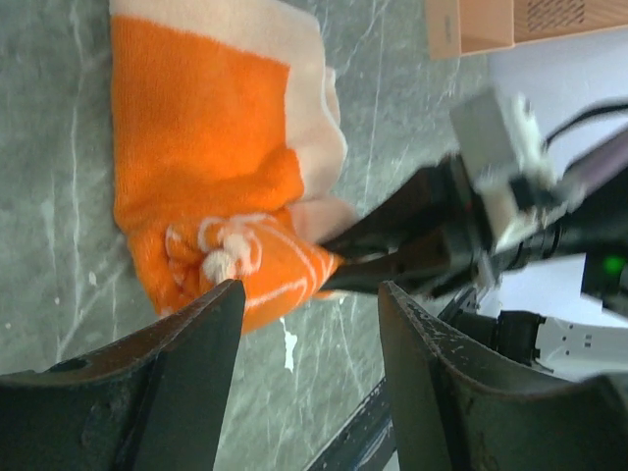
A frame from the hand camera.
The gripper's remaining advance to be level with the orange towel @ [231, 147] is 12.8cm.
The arm's lateral step to align the jaws with the orange towel is 5.4cm to the left.
